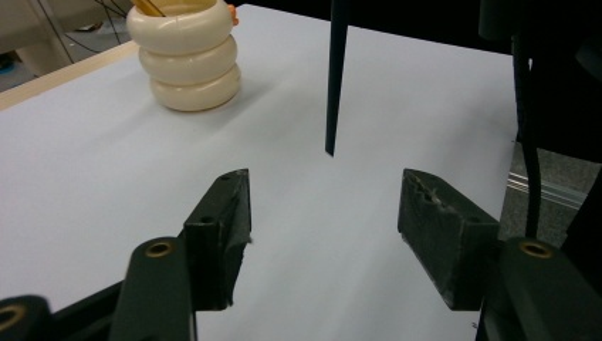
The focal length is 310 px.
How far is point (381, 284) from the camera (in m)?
0.207
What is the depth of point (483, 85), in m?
0.375
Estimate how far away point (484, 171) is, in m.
0.278
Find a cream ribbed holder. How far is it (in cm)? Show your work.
Position in the image: (186, 54)
Opposite edges: (139, 60), (236, 47)
Span in the image = sqrt((236 - 139)^2 + (60 - 47)^2) = 98 px
Physical span: about 9.9 cm
Distance = focal length * physical span / span in the image = 310 * 9.9 / 98 = 31.3 cm
